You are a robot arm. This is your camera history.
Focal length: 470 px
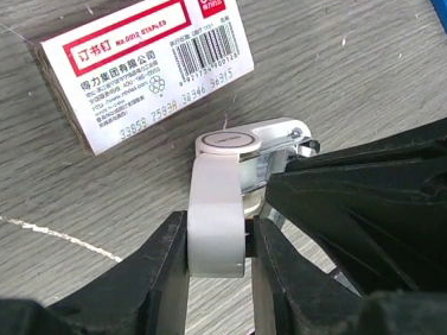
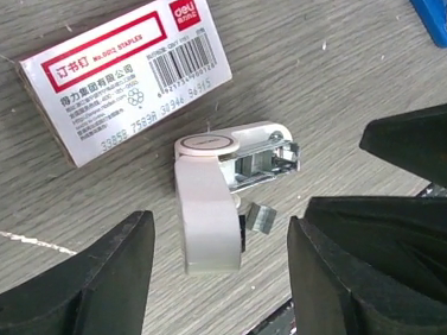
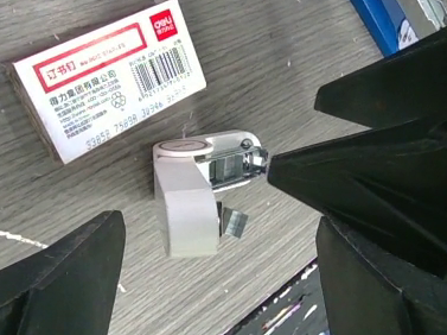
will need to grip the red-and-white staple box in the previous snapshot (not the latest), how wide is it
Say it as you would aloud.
four centimetres

